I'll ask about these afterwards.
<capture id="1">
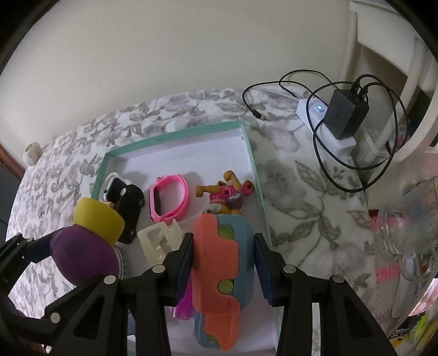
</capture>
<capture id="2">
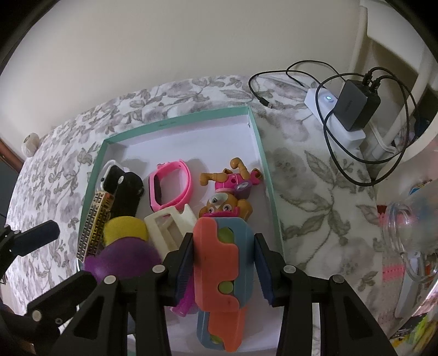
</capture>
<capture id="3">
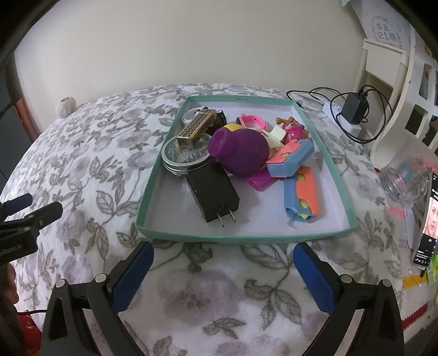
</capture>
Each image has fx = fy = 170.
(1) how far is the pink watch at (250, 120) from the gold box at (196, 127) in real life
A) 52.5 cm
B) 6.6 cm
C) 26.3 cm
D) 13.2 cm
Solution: D
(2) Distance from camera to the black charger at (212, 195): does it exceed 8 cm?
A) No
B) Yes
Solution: B
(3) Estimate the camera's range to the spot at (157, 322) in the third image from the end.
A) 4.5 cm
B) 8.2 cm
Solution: A
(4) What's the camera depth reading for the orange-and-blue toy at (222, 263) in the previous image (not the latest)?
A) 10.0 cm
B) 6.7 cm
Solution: A
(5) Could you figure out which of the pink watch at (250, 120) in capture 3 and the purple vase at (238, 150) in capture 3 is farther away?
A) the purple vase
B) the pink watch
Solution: B
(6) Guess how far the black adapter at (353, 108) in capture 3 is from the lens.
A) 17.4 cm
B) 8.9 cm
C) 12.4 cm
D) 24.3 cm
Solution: D
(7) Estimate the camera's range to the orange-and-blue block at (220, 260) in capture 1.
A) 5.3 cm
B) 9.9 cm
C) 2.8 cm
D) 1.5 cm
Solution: B
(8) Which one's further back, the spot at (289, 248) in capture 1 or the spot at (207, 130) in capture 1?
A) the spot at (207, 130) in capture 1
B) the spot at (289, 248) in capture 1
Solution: A
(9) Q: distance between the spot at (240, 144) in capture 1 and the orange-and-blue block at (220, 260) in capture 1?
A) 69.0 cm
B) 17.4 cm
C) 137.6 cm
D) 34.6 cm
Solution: B
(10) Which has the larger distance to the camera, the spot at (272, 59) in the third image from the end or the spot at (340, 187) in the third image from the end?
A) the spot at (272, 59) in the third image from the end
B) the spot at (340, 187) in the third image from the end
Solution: A
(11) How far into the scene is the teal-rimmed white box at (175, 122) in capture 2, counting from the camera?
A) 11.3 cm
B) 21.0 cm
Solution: B
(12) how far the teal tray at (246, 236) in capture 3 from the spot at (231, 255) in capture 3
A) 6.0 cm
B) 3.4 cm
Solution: B
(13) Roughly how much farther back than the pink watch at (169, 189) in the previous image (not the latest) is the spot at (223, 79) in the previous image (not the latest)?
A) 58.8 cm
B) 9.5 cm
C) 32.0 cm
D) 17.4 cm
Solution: B
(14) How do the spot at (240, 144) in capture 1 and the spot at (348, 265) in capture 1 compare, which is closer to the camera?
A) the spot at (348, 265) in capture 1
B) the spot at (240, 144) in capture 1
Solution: A
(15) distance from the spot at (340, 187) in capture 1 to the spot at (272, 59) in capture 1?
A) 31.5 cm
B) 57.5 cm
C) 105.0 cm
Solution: A
